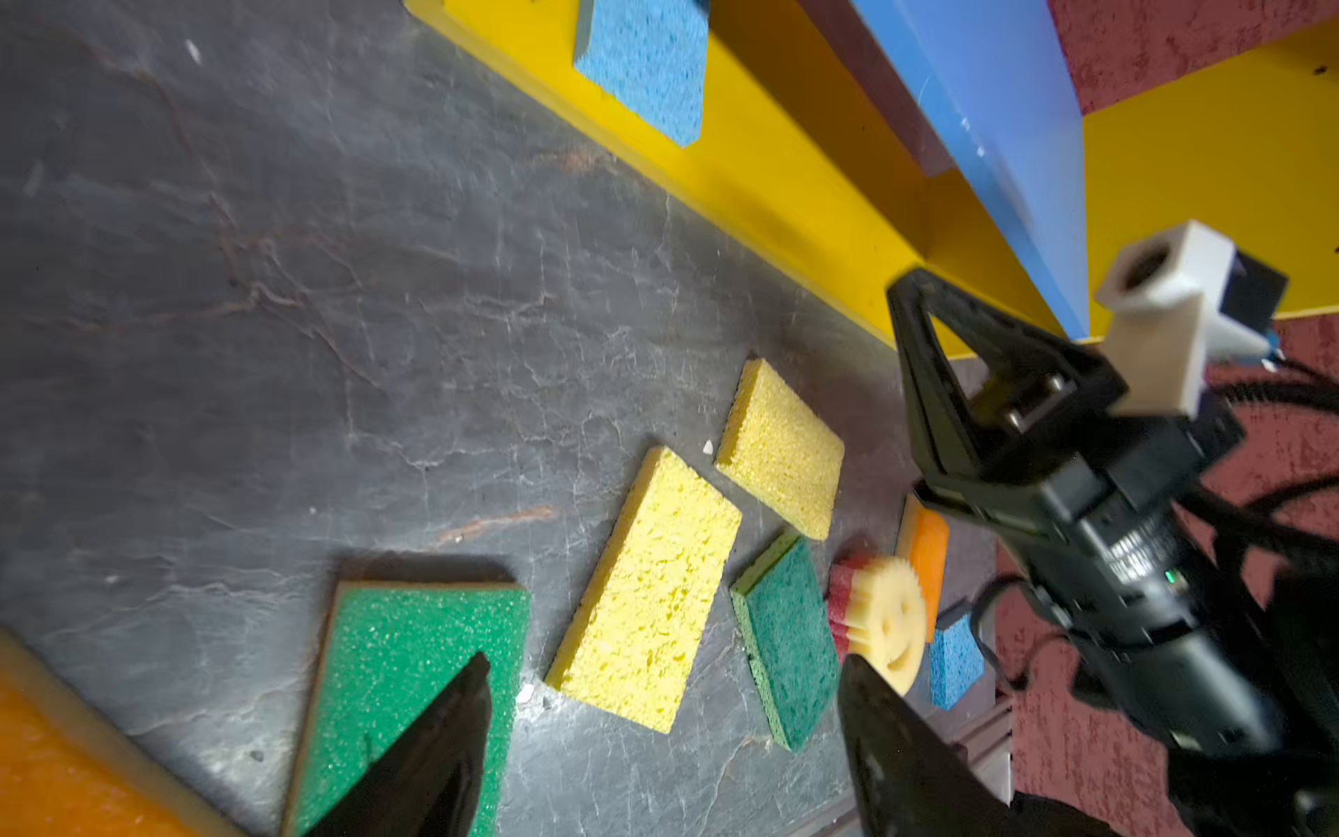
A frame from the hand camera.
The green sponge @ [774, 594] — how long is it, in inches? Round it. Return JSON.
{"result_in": 5}
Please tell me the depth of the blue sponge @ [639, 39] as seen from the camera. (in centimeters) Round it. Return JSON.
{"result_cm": 24}
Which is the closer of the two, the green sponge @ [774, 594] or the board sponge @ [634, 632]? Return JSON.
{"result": "board sponge"}
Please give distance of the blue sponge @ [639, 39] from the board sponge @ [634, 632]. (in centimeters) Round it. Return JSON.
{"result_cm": 28}
